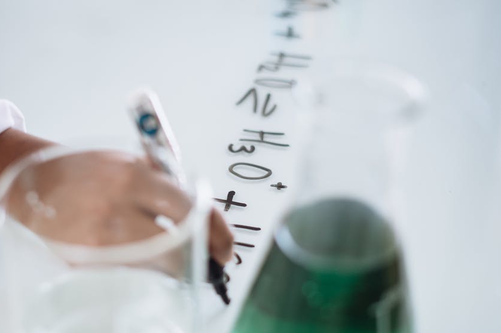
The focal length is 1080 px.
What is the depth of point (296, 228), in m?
0.490
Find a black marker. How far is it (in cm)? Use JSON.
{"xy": [167, 162], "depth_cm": 53.2}
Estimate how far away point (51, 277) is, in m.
0.487
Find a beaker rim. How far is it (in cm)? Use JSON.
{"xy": [99, 251], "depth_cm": 43.9}
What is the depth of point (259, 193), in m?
0.746
